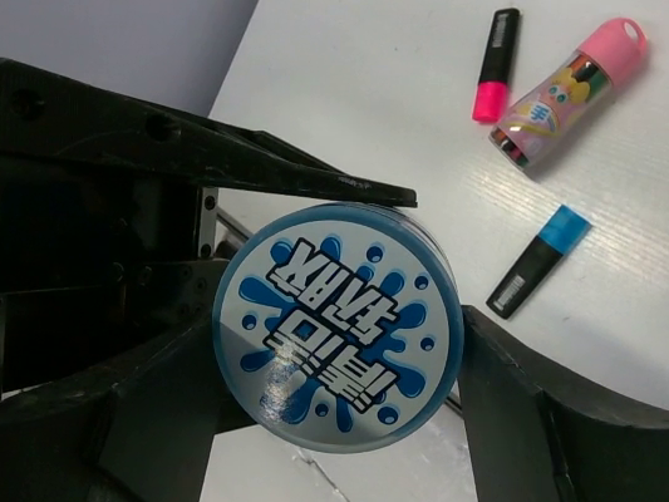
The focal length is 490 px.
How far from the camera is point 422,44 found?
504 mm

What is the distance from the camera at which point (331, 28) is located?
0.586 meters

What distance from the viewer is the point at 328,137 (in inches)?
22.31

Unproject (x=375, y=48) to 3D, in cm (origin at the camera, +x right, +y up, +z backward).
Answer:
(4.6, 22.4, -54.2)

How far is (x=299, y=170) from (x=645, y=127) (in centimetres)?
33.8

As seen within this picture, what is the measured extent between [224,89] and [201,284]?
1.847 ft

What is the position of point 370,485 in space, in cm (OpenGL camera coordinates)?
(3.5, -22.5, -47.0)

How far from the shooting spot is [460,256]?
1.468 feet

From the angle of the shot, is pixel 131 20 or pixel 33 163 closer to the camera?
pixel 33 163

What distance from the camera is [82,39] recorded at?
60.8 centimetres

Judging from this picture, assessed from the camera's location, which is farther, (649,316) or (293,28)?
(293,28)

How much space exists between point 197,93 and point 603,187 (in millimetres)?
573

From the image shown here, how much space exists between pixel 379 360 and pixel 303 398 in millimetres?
22

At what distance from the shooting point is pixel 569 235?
1.250 feet

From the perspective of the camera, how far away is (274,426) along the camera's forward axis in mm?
127

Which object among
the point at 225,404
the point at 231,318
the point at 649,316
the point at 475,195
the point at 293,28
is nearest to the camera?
the point at 231,318

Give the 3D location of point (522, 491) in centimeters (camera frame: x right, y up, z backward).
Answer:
(3.1, -3.9, -7.8)

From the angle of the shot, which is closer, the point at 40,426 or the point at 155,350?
the point at 40,426

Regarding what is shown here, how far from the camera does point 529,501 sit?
0.248ft

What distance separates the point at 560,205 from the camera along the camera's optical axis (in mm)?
398

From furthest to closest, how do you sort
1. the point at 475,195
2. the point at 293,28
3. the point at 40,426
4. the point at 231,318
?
the point at 293,28 → the point at 475,195 → the point at 231,318 → the point at 40,426

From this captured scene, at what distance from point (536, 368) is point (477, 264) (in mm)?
356

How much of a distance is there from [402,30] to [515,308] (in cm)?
31.7
